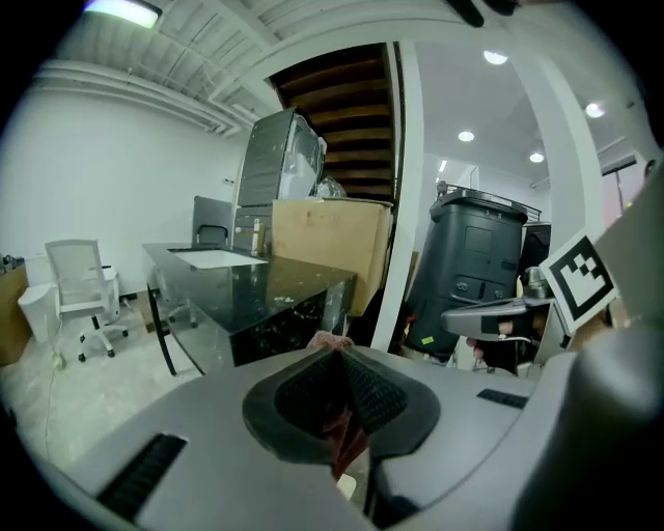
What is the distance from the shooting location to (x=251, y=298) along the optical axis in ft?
0.77

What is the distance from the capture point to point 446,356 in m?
0.73

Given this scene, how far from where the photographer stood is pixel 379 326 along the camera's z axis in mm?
795

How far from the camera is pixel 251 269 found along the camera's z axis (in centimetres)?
41.8

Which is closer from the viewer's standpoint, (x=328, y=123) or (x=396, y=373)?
(x=396, y=373)

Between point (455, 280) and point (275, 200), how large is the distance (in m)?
0.99

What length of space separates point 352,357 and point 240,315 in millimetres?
154

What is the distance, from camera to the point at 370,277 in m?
0.62

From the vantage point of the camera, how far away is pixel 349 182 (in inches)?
89.13

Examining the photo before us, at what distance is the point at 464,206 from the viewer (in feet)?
2.11

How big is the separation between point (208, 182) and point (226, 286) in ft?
9.47

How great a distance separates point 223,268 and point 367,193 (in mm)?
2296

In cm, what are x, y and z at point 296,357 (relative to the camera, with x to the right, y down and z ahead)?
(-2.4, 5.7, 9.0)

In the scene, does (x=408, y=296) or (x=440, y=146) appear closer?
(x=408, y=296)

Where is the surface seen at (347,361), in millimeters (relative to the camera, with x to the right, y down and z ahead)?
(9, 63, 96)

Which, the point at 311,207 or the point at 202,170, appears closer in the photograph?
the point at 311,207

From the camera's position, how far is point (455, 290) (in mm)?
690

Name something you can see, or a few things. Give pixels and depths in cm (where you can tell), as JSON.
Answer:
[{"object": "dark bin", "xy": [472, 260], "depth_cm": 64.6}, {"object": "white chair", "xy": [78, 296]}, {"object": "black marble table", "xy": [250, 296], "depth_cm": 24.0}, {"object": "cardboard box", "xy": [332, 244], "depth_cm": 61.1}, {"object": "red cloth", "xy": [342, 435]}]
